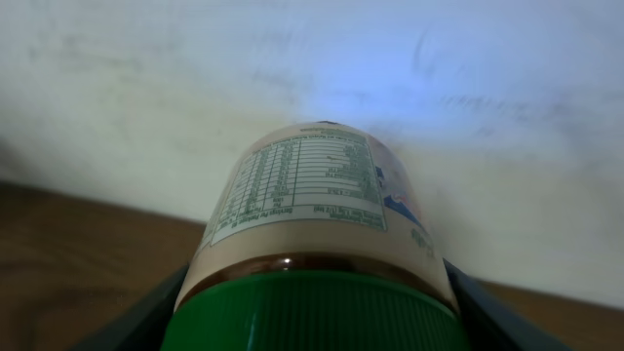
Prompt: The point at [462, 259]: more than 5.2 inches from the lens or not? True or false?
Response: True.

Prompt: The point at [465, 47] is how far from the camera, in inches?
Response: About 5 inches.

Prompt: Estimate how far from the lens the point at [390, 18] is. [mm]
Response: About 138 millimeters.

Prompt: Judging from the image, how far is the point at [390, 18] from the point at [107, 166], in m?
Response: About 0.25 meters.

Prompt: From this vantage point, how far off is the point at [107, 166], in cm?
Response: About 26 centimeters.

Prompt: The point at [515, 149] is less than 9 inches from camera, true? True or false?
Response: True.

